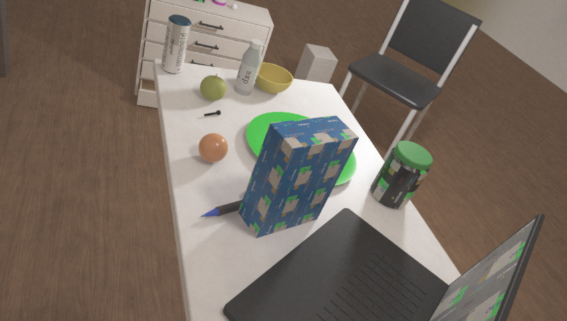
<question>what is the distance from camera to pixel (21, 224) minus the distance to the ball at (212, 147)
A) 640 mm B) 445 mm</question>
<answer>A</answer>
<question>Does the can at (175, 43) lie beyond 2000 mm of the camera?
A) No B) Yes</question>
<answer>A</answer>
<question>Is pixel (259, 156) farther from the camera than the bottle at (249, 68)?
A) No B) Yes</question>
<answer>A</answer>
<question>So which is further, the jar at (401, 174) or pixel (306, 200)?
A) the jar at (401, 174) B) pixel (306, 200)</question>
<answer>A</answer>
